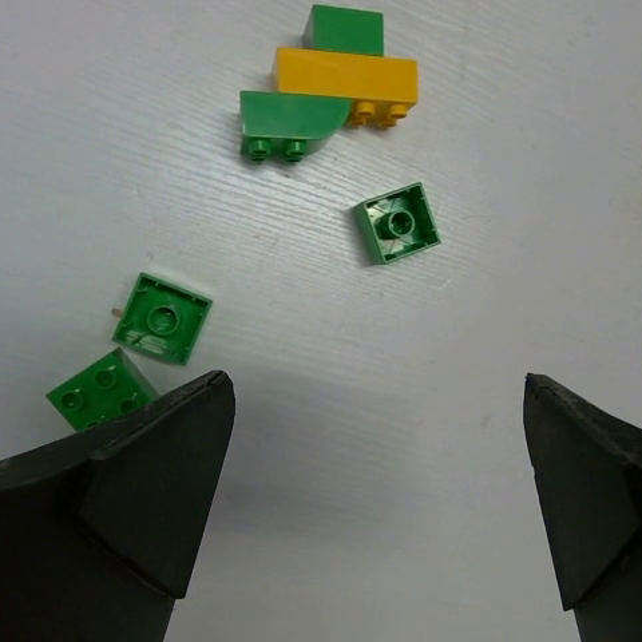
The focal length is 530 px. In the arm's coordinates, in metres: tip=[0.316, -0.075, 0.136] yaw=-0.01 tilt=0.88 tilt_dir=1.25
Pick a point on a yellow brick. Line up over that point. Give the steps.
Yellow brick: at (380, 86)
Spot straight below the gripper: (301, 345)
Offset right in the picture ≈ 0.031 m
Offset up in the picture ≈ 0.120 m
Picture right, in the arm's axes = (cos(yaw), sin(yaw)) = (cos(-0.01), sin(-0.01)) = (1.000, -0.010)
Picture up, in the arm's axes = (-sin(yaw), cos(yaw)) = (0.010, 1.000)
Move = offset right · picture right + offset up · picture up = 0.031 · (1.000, -0.010) + 0.120 · (0.010, 1.000) = (0.032, 0.120) m
Target = tip + move = (0.316, -0.075) + (0.032, 0.120) = (0.348, 0.045) m
Distance to move = √(0.032² + 0.120²) = 0.124 m
Lined up before moving (within 0.02 m)? 0.124 ≥ 0.02, so no
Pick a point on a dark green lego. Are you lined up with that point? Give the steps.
Dark green lego: at (162, 317)
Spot straight below the gripper: (301, 345)
Offset right in the picture ≈ -0.064 m
Offset up in the picture ≈ 0.016 m
Picture right, in the arm's axes = (cos(yaw), sin(yaw)) = (cos(-0.01), sin(-0.01)) = (1.000, -0.010)
Picture up, in the arm's axes = (-sin(yaw), cos(yaw)) = (0.010, 1.000)
Move = offset right · picture right + offset up · picture up = -0.064 · (1.000, -0.010) + 0.016 · (0.010, 1.000) = (-0.064, 0.017) m
Target = tip + move = (0.316, -0.075) + (-0.064, 0.017) = (0.252, -0.058) m
Distance to move = √((-0.064)² + 0.017²) = 0.066 m
Lined up (within 0.02 m)? 0.066 ≥ 0.02, so no
